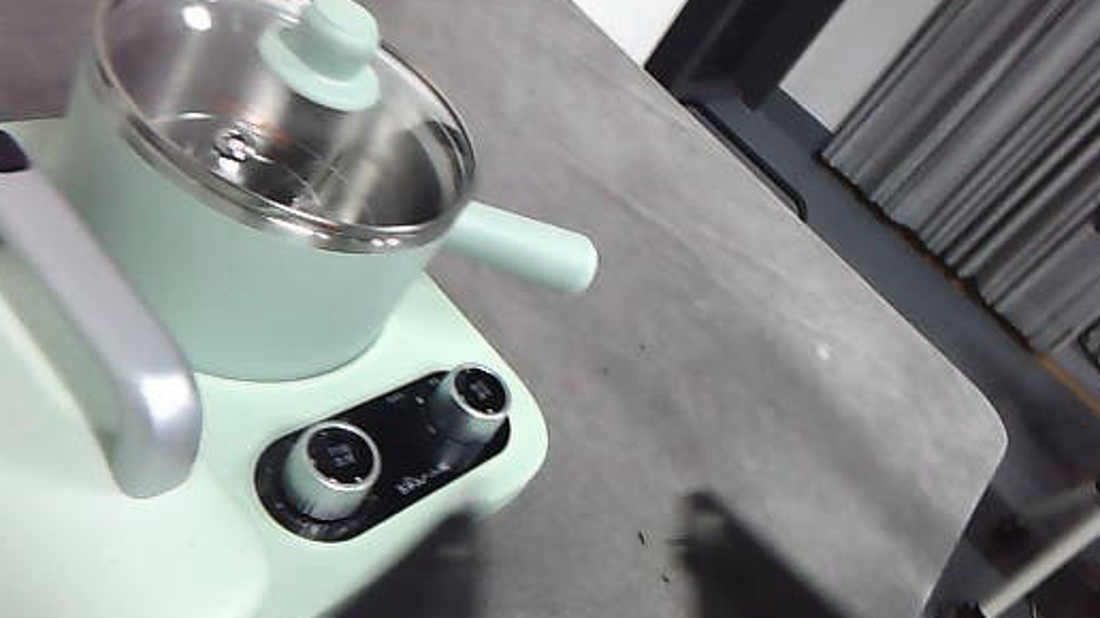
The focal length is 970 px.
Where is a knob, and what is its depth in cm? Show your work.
Location: (335, 457)
Edges: (308, 513), (353, 424)
Apparent size = sqrt((353 - 308)**2 + (513 - 424)**2) = 100 px
Physical size ~ 3.8 cm
Distance = focal length * physical size / apparent size = 970 * 3.8 / 100 = 36.9 cm
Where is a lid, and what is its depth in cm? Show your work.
Location: (301, 109)
Edges: (102, 81), (470, 145)
Apparent size = sqrt((470 - 102)**2 + (145 - 81)**2) = 374 px
Physical size ~ 15.7 cm
Distance = focal length * physical size / apparent size = 970 * 15.7 / 374 = 40.7 cm
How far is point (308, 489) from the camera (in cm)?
35.7
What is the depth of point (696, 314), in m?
0.743
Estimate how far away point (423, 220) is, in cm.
41.0
